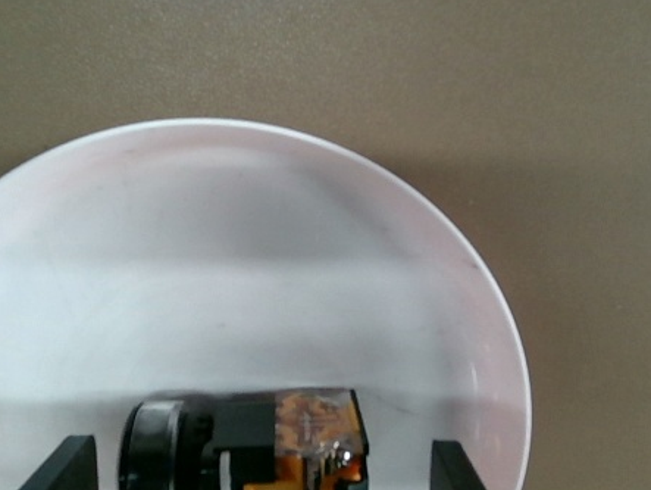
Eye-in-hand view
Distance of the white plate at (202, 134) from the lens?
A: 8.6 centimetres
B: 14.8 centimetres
B
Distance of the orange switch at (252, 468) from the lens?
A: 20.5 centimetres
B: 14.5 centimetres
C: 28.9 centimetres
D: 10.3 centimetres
B
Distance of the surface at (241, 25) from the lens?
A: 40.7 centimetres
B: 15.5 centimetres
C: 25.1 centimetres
B
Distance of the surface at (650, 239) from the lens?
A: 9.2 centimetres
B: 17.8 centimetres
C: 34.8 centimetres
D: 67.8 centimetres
B
